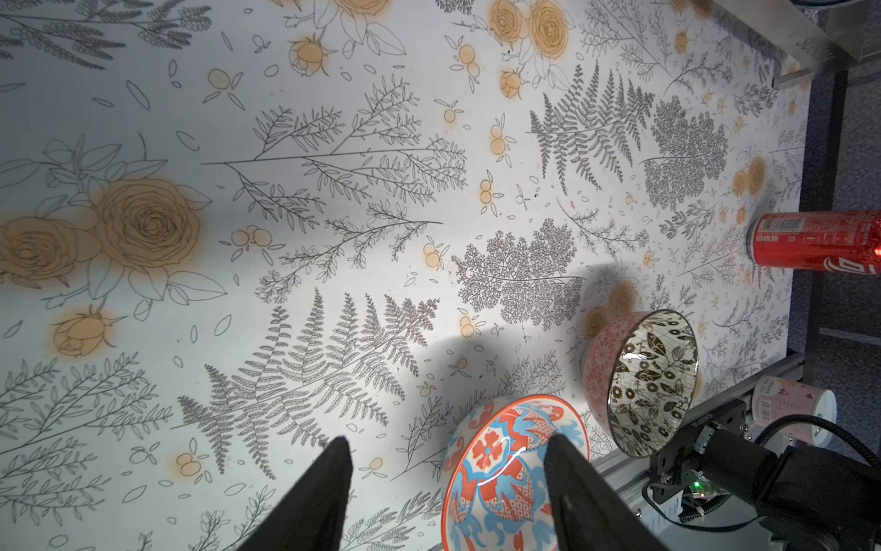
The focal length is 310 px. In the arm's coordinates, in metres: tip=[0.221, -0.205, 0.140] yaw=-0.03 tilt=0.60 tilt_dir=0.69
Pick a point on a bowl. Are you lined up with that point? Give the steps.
Bowl: pixel (640, 362)
Spot straight below the gripper: (360, 339)
Offset right in the picture ≈ 0.267 m
Offset up in the picture ≈ -0.051 m
Picture right, in the arm's axes = (cos(yaw), sin(yaw)) = (cos(-0.03), sin(-0.03)) = (1.000, -0.030)
Picture up, in the arm's axes = (-sin(yaw), cos(yaw)) = (0.030, 1.000)
Move = offset right · picture right + offset up · picture up = 0.267 · (1.000, -0.030) + (-0.051) · (0.030, 1.000) = (0.265, -0.059) m
Goal = tip + move = (0.221, -0.205) + (0.265, -0.059) = (0.486, -0.264) m
Distance to move = √(0.265² + (-0.059)²) = 0.271 m
Lined up (within 0.02 m)? 0.271 ≥ 0.02, so no
